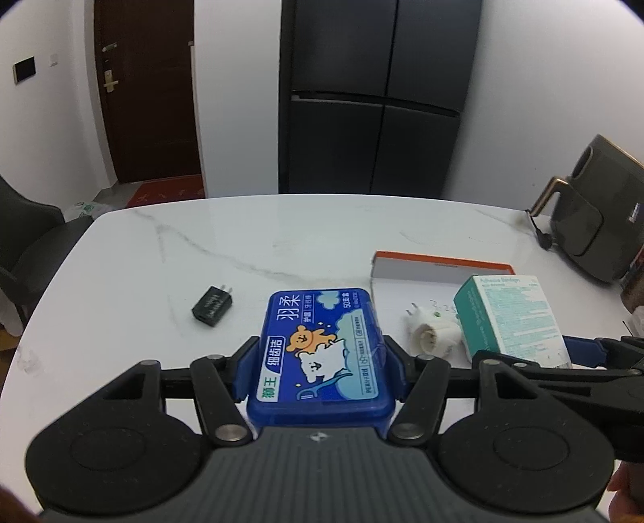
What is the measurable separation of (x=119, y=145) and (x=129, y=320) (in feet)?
7.353

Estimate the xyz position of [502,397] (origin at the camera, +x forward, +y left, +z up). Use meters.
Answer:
(0.080, -0.059, -0.040)

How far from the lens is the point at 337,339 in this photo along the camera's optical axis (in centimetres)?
13.3

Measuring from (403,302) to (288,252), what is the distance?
191 mm

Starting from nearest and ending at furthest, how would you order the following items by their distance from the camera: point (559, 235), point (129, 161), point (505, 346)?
point (505, 346) → point (559, 235) → point (129, 161)

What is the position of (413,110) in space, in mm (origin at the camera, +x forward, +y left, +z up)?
(1164, -413, 745)

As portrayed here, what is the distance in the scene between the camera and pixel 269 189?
136.0 cm

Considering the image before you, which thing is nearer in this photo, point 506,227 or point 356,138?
point 506,227

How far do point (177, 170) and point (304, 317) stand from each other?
93.20 inches

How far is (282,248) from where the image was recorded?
0.477m

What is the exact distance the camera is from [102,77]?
1380 mm

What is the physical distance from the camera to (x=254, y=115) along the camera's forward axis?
1.101 metres

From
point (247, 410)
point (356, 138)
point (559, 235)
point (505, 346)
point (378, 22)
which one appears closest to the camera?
point (247, 410)

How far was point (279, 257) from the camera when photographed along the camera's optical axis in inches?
18.13

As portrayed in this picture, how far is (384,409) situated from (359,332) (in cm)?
4.2

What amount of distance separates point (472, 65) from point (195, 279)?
1517mm

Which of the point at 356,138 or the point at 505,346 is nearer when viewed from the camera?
the point at 505,346

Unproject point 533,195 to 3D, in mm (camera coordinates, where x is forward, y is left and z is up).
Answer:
(901, -799, 305)

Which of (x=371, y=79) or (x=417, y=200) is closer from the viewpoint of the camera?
(x=417, y=200)

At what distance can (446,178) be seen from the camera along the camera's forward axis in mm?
1505

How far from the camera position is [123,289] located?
0.388m

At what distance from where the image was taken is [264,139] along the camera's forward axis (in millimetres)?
1185

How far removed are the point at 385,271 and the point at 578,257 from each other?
486 mm
